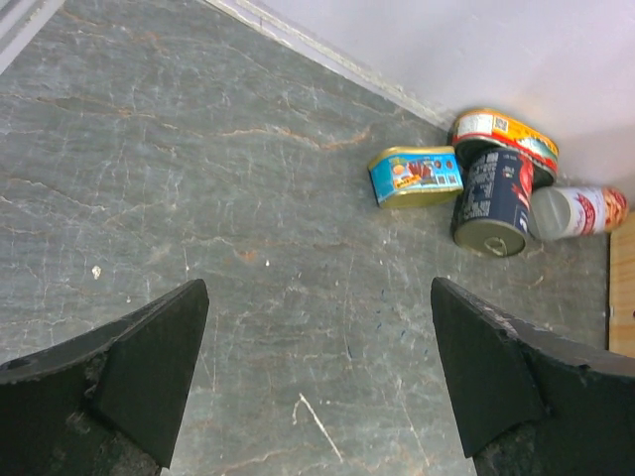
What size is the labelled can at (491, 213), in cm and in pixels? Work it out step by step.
Real size ≈ 12.5 cm
Opposite edges: (487, 254), (499, 148)
Size in pixels = √((499 - 487)² + (254 - 148)²) = 107 px
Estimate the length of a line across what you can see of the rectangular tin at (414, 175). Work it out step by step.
Real size ≈ 9.9 cm
Opposite edges: (371, 180), (459, 171)
Size in pixels = √((459 - 371)² + (180 - 171)²) = 88 px
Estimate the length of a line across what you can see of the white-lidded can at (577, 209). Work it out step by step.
Real size ≈ 5.9 cm
Opposite edges: (577, 187), (577, 235)
Size in pixels = 235 - 187 = 48 px
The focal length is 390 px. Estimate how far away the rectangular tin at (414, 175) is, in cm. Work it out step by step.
Distance = focal length · real size / size in pixels = 390 · 9.9 / 88 = 43.9 cm
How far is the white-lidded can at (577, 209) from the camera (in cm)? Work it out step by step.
Distance = focal length · real size / size in pixels = 390 · 5.9 / 48 = 47.9 cm
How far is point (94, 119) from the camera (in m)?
0.357
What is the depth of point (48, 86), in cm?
35.2
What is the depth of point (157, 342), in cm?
10.2
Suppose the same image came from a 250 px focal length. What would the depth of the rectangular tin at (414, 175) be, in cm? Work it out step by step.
Distance = focal length · real size / size in pixels = 250 · 9.9 / 88 = 28.1 cm
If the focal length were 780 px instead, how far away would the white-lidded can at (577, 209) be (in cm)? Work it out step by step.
Distance = focal length · real size / size in pixels = 780 · 5.9 / 48 = 95.9 cm
